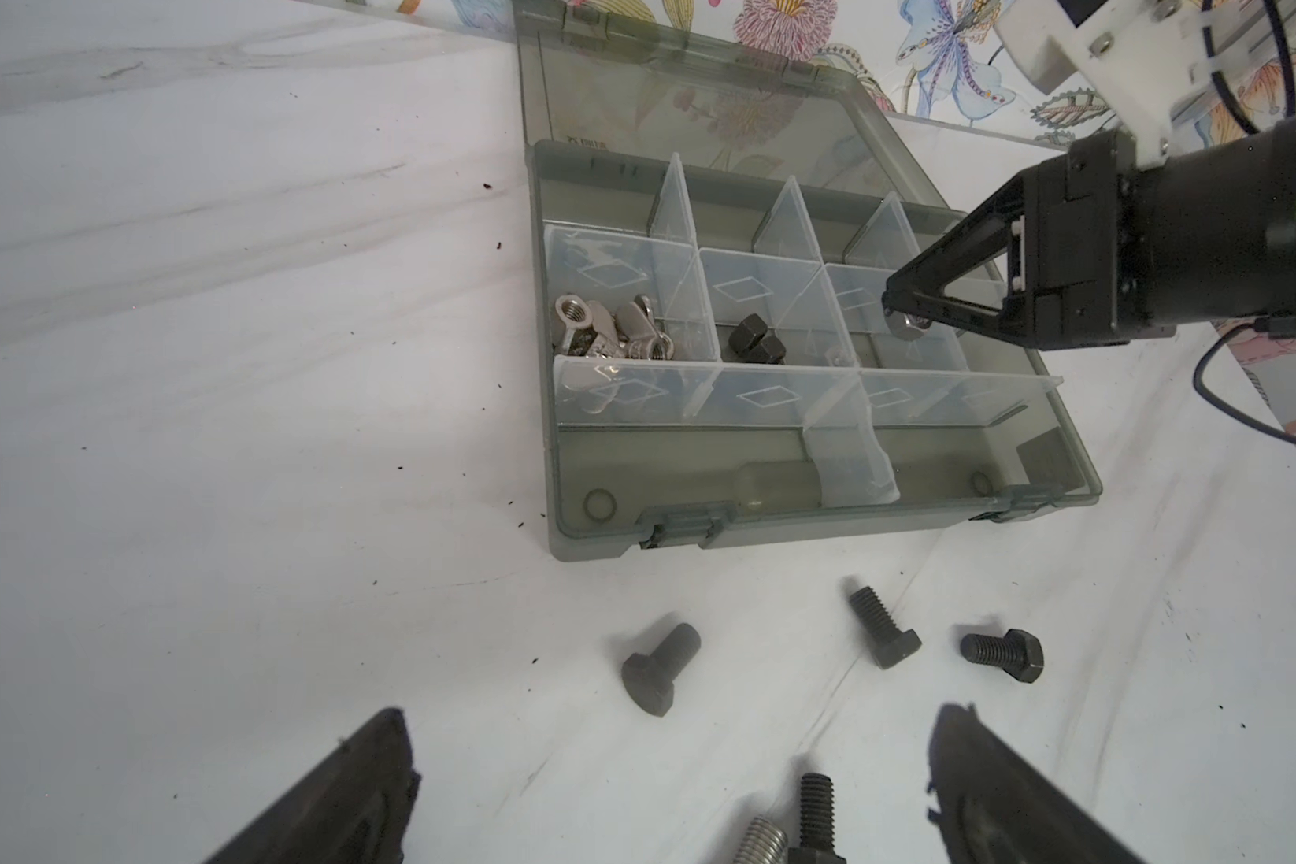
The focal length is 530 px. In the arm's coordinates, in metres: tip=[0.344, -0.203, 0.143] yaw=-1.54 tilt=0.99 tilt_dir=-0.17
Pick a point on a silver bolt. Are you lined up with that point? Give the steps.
Silver bolt: at (757, 858)
Spot straight below the gripper: (565, 743)
Offset right in the image ~ 0.072 m
Offset up in the image ~ -0.036 m
Image right, in the arm's axes = (cos(yaw), sin(yaw)) = (cos(-1.54), sin(-1.54)) = (0.031, -1.000)
Image up, in the arm's axes = (-sin(yaw), cos(yaw)) = (1.000, 0.031)
Move = offset right * image right + offset up * image up = 0.072 * (0.031, -1.000) + (-0.036) * (1.000, 0.031) = (-0.034, -0.073) m
Goal = tip + move = (0.344, -0.203) + (-0.034, -0.073) = (0.310, -0.276) m
Length of the move = sqrt((-0.034)**2 + (-0.073)**2) = 0.081 m
Lined up (within 0.02 m)? 0.081 >= 0.02, so no
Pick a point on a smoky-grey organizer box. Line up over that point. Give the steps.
Smoky-grey organizer box: at (762, 448)
Spot straight below the gripper: (565, 743)
Offset right in the image ~ 0.094 m
Offset up in the image ~ 0.132 m
Image right, in the arm's axes = (cos(yaw), sin(yaw)) = (cos(-1.54), sin(-1.54)) = (0.031, -1.000)
Image up, in the arm's axes = (-sin(yaw), cos(yaw)) = (1.000, 0.031)
Move = offset right * image right + offset up * image up = 0.094 * (0.031, -1.000) + 0.132 * (1.000, 0.031) = (0.135, -0.090) m
Goal = tip + move = (0.344, -0.203) + (0.135, -0.090) = (0.479, -0.293) m
Length of the move = sqrt(0.135**2 + (-0.090)**2) = 0.162 m
Lined up before moving (within 0.02 m)? 0.162 >= 0.02, so no
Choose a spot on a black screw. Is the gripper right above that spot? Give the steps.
Black screw: at (898, 642)
Spot straight below the gripper: (565, 743)
Offset right in the image ~ 0.146 m
Offset up in the image ~ 0.038 m
Image right, in the arm's axes = (cos(yaw), sin(yaw)) = (cos(-1.54), sin(-1.54)) = (0.031, -1.000)
Image up, in the arm's axes = (-sin(yaw), cos(yaw)) = (1.000, 0.031)
Move = offset right * image right + offset up * image up = 0.146 * (0.031, -1.000) + 0.038 * (1.000, 0.031) = (0.043, -0.145) m
Goal = tip + move = (0.344, -0.203) + (0.043, -0.145) = (0.387, -0.348) m
Length of the move = sqrt(0.043**2 + (-0.145)**2) = 0.151 m
Lined up (within 0.02 m)? 0.151 >= 0.02, so no
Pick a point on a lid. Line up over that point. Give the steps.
Lid: at (631, 87)
Spot straight below the gripper: (565, 743)
Offset right in the image ~ 0.011 m
Offset up in the image ~ 0.397 m
Image right, in the arm's axes = (cos(yaw), sin(yaw)) = (cos(-1.54), sin(-1.54)) = (0.031, -1.000)
Image up, in the arm's axes = (-sin(yaw), cos(yaw)) = (1.000, 0.031)
Move = offset right * image right + offset up * image up = 0.011 * (0.031, -1.000) + 0.397 * (1.000, 0.031) = (0.397, 0.001) m
Goal = tip + move = (0.344, -0.203) + (0.397, 0.001) = (0.741, -0.202) m
Length of the move = sqrt(0.397**2 + 0.001**2) = 0.397 m
Lined up before moving (within 0.02 m)? 0.397 >= 0.02, so no
